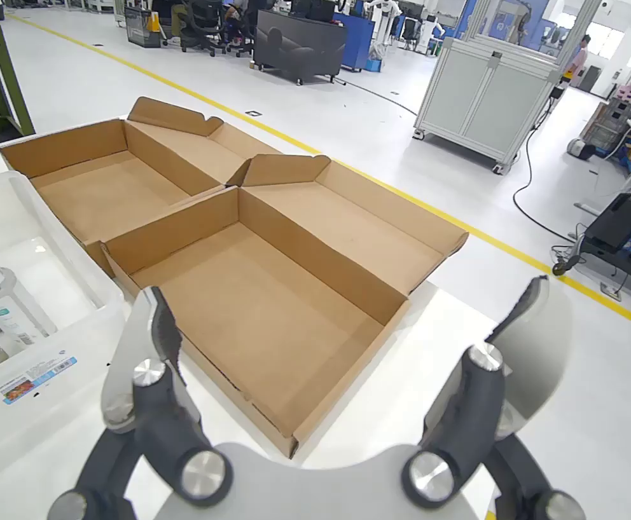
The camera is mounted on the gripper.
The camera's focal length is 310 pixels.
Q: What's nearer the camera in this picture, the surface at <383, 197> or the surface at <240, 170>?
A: Closer: the surface at <240, 170>
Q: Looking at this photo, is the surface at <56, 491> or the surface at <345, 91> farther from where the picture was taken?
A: The surface at <345, 91> lies farther out.
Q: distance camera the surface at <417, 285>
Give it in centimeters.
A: 40.3 centimetres from the camera.
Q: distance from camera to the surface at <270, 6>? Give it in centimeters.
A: About 333.9 centimetres from the camera.
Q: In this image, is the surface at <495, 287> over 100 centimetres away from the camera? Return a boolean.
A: True
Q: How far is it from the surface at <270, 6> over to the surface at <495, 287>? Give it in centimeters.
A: Roughly 381.2 centimetres.
